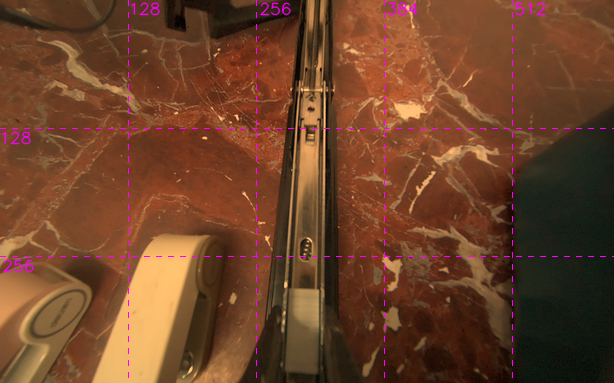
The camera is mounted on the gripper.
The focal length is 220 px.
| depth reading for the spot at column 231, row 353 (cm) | 10.7 |
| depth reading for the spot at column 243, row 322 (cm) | 11.2 |
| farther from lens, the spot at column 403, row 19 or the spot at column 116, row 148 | spot at column 403, row 19 |
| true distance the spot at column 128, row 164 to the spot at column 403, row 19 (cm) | 23.5 |
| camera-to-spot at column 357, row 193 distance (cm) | 13.3 |
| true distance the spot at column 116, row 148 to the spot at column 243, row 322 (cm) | 13.7 |
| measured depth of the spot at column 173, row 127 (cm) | 15.2 |
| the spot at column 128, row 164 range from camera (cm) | 14.3 |
